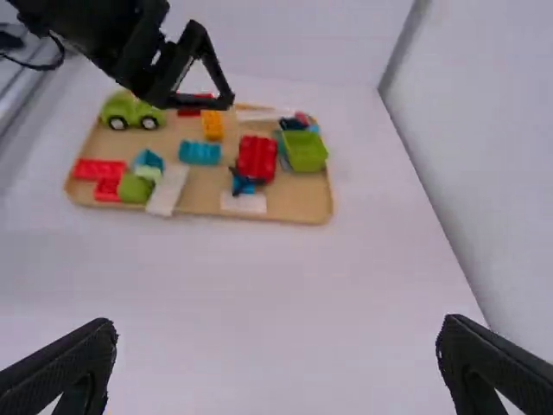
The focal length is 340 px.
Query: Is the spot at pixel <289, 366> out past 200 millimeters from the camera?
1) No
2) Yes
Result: 2
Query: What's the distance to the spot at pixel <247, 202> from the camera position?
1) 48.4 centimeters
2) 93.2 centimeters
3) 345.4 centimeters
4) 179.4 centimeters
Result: 1
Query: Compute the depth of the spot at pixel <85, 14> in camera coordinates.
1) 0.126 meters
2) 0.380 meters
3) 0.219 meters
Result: 3
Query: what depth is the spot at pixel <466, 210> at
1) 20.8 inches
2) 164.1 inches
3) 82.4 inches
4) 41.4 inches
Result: 1
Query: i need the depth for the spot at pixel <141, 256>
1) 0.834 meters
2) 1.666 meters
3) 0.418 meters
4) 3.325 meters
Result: 3
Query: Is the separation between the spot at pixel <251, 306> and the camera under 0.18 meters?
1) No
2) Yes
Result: 1
